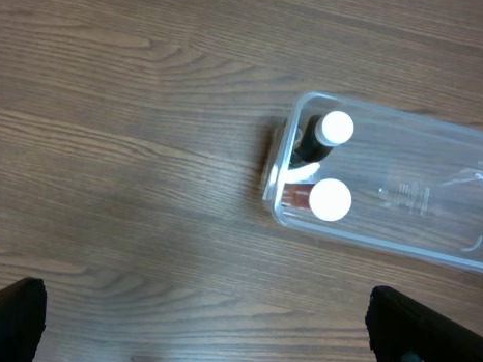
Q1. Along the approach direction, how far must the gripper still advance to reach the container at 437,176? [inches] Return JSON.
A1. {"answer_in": 12.4}

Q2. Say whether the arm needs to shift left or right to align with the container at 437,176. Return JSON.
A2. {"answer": "right"}

